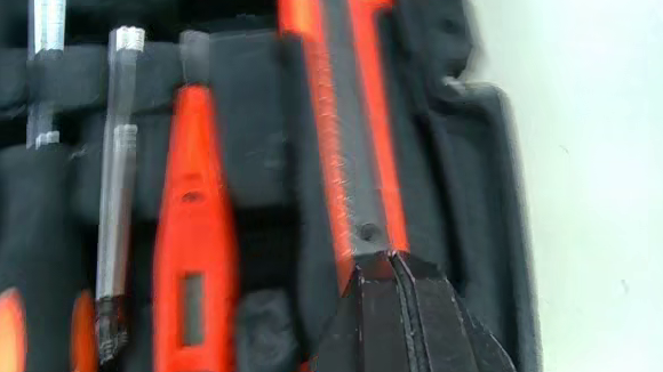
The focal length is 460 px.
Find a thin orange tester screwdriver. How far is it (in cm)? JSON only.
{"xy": [190, 256], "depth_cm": 10.4}
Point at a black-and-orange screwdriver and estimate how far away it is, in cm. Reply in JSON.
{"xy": [25, 346], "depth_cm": 9.7}
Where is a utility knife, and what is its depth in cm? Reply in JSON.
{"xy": [343, 119], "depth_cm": 11.3}
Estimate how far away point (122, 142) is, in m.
0.112
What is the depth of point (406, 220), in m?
0.108
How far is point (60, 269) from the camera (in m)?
0.104
